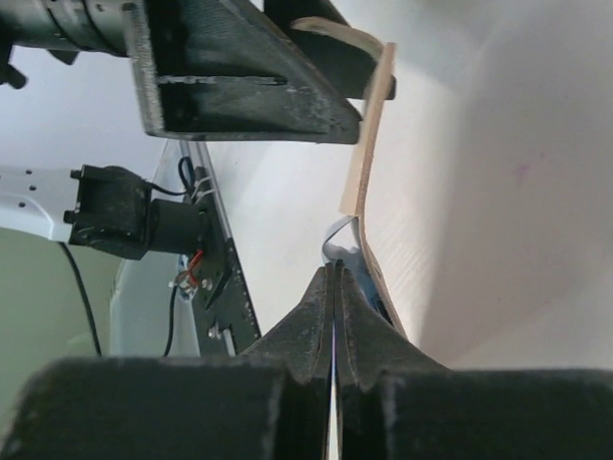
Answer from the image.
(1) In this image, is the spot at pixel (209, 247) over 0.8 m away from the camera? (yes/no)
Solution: no
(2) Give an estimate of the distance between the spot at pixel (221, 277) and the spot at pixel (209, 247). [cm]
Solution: 5.3 cm
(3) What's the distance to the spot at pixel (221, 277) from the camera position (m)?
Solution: 0.474 m
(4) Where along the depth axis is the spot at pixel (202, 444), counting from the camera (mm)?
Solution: 30 mm
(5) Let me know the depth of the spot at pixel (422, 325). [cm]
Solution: 24.1 cm
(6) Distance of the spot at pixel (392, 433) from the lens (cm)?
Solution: 3.0 cm
